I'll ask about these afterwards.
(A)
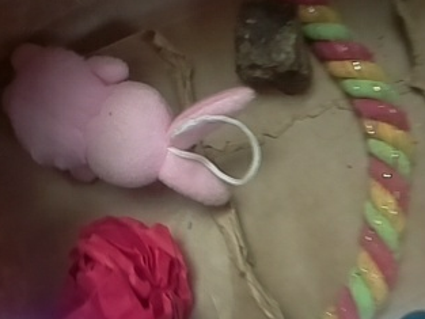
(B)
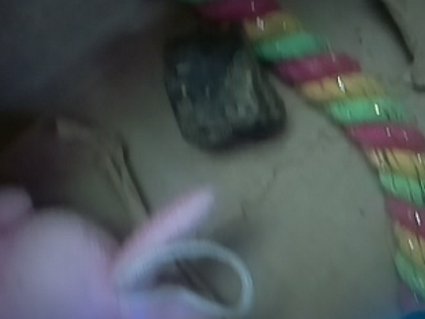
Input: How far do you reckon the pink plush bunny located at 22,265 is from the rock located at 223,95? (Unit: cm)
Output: About 6.9 cm.
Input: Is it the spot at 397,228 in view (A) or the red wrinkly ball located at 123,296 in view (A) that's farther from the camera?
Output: The spot at 397,228 in view (A).
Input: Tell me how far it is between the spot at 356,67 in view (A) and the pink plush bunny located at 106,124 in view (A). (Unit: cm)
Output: About 10.9 cm.
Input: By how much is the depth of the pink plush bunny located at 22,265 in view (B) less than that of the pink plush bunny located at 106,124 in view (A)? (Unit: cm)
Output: 5.7 cm.
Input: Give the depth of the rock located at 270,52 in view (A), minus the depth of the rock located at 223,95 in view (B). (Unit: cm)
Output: 5.5 cm.
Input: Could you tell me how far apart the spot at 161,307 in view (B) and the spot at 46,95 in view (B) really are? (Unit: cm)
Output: About 7.8 cm.
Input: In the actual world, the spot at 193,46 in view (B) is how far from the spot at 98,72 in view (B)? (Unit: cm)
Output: About 3.6 cm.
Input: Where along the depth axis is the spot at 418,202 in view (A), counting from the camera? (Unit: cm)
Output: About 20.5 cm.
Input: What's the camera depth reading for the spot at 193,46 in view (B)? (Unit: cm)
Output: About 13.3 cm.
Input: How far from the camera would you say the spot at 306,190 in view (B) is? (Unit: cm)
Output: About 15.4 cm.
